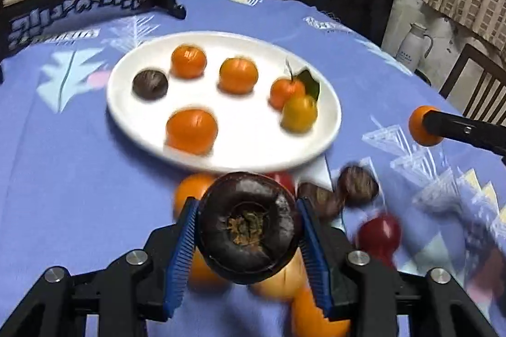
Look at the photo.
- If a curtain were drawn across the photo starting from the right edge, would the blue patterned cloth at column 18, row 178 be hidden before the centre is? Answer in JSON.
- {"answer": "no"}
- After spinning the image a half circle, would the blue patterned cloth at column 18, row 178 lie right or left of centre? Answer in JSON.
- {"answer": "right"}
